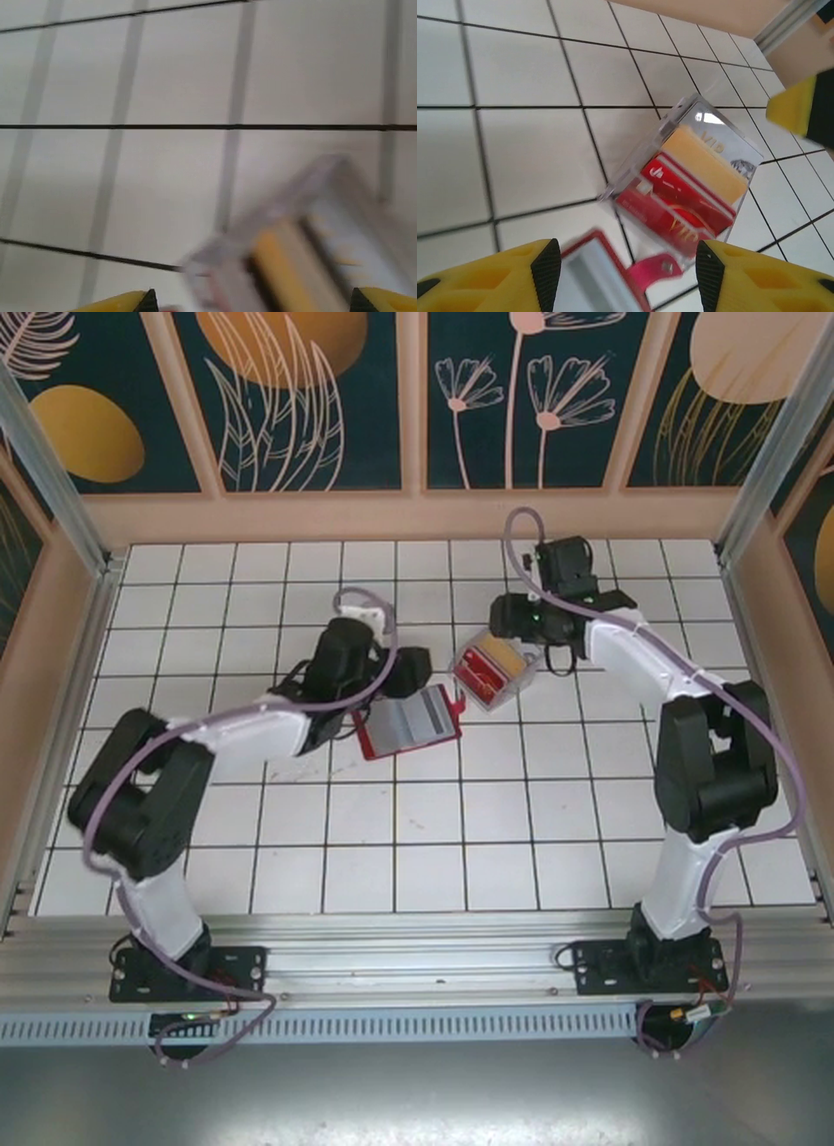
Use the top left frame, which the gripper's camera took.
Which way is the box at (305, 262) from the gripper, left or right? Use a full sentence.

To grasp the box at (305, 262), the jaws have to slide right.

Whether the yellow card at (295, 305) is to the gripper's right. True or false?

true

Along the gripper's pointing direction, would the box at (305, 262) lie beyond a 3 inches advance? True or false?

false

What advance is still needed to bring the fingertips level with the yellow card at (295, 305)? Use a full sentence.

Moving straight along its axis, the tool tip reaches the level of the yellow card at (295, 305) after 5.2 centimetres.

